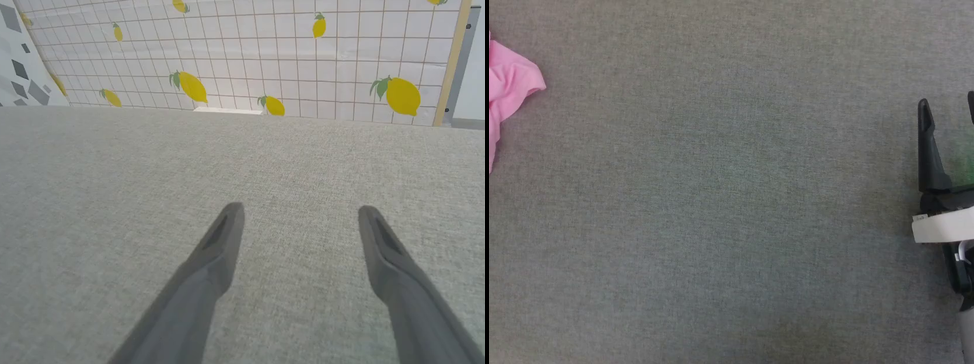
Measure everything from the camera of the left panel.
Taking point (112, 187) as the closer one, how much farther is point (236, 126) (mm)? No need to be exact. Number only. 61
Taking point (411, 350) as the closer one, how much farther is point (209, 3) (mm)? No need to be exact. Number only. 652
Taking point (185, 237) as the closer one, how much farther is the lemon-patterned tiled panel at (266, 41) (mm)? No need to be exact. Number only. 550
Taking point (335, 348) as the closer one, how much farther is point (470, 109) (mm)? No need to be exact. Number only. 619
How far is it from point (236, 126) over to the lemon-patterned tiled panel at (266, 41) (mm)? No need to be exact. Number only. 531
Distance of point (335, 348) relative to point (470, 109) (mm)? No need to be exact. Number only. 907
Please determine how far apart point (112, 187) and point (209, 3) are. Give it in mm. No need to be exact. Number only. 665
